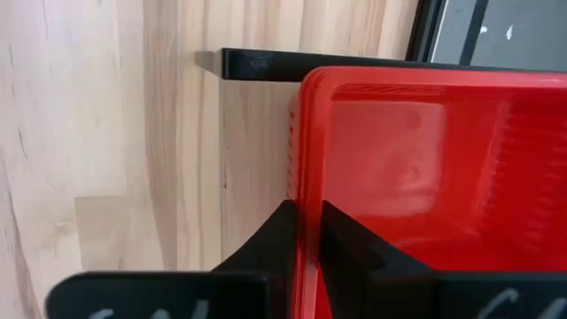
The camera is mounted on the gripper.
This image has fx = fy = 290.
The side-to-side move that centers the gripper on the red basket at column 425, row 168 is 8 centimetres to the right.
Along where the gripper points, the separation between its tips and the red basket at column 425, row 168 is 8 centimetres.
